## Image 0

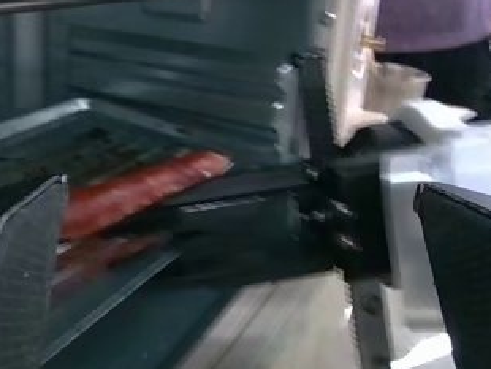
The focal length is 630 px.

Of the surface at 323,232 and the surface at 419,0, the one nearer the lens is the surface at 323,232.
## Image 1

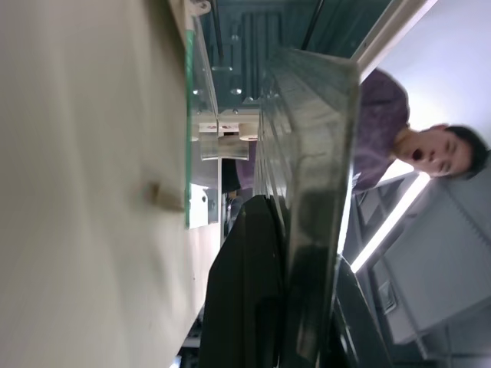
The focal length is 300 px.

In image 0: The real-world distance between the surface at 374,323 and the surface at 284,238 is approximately 4 cm.
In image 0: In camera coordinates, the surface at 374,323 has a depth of 23 cm.
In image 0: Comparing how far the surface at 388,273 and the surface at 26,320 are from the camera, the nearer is the surface at 26,320.
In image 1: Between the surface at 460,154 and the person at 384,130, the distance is 22 cm.
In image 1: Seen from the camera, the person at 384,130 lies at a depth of 87 cm.
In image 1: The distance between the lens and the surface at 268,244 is 7 cm.
